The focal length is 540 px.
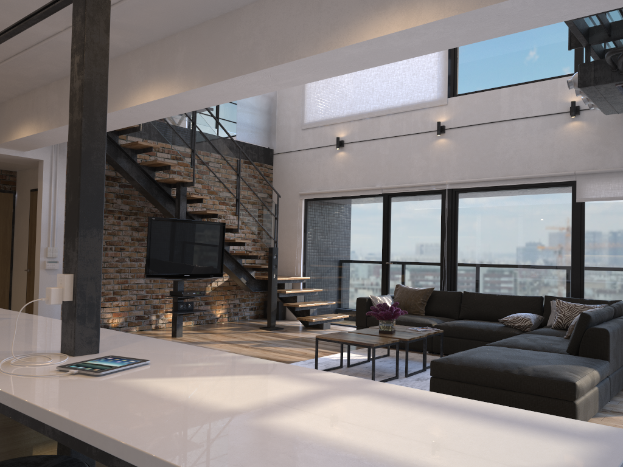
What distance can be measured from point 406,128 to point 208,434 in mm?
7163

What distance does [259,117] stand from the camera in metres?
9.13

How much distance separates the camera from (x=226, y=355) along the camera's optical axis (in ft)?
6.66

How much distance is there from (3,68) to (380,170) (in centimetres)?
503

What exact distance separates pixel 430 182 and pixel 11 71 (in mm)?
5135

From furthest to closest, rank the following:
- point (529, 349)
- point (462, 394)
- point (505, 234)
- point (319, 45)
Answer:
point (505, 234) → point (529, 349) → point (462, 394) → point (319, 45)

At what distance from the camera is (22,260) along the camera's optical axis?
761cm

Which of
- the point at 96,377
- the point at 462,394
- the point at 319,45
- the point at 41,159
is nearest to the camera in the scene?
the point at 96,377

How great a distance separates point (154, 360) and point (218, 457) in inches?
38.4

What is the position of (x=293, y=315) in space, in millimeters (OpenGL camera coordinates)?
(-301, -1235, -9059)

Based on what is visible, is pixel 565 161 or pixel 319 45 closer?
pixel 319 45

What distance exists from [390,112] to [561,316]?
3.87 m

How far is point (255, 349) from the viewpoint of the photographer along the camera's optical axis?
6208mm

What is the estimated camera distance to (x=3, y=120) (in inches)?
227

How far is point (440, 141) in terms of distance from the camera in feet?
24.5

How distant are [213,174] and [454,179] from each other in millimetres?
3237

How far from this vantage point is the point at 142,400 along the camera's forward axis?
4.54 ft

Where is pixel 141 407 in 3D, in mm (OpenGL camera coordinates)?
(-418, -406, -1325)

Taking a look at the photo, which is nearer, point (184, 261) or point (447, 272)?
point (184, 261)

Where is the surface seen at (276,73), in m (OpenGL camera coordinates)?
(-0.22, 1.05, -3.36)

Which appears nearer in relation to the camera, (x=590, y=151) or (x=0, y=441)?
(x=0, y=441)

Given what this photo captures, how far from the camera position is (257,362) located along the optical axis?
191 centimetres

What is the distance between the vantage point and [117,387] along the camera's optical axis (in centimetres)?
152
